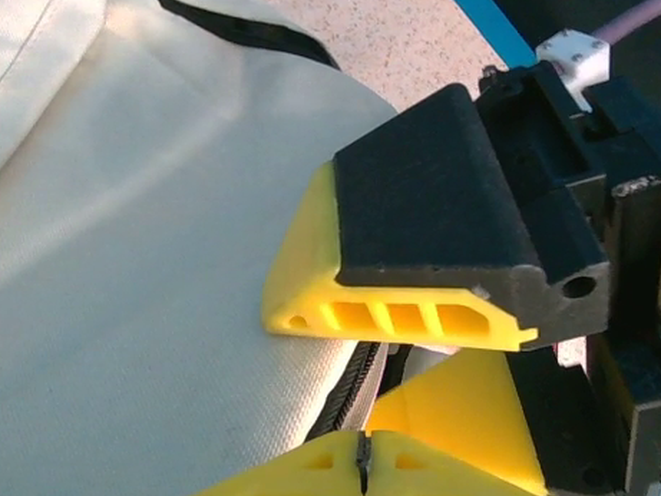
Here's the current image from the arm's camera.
Input: I'd like the distance from the camera to the spot at pixel <575, 493>. No need to be exact.
Output: Depth: 151 millimetres.
Input: Work out how far the spot at pixel <167, 3> is from the camera's viewpoint. No need to be exact.
Output: That's 283 millimetres.
Input: Of the spot at pixel <112, 178> and the spot at pixel <615, 52>, which lies nearer to the camera?
Output: The spot at pixel <112, 178> is closer.
